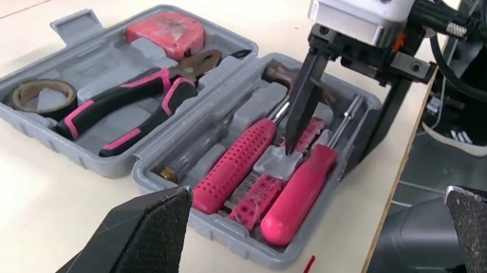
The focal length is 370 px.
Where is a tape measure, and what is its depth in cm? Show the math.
Pixel: (166, 30)
Edge pixels: (138, 21), (203, 46)
Size in the image = sqrt((203 - 138)^2 + (46 - 21)^2) = 70 px
Actual size: about 6.3 cm
Depth = focal length * actual size / size in the image = 370 * 6.3 / 70 = 33.3 cm
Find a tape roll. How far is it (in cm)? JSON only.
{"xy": [43, 95], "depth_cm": 27.5}
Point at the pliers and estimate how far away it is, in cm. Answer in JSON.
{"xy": [117, 100], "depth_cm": 28.2}
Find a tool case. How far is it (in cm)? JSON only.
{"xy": [39, 124], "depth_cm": 24.6}
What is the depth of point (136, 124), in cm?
27.4
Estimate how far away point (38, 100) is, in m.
0.27
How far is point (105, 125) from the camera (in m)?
0.27
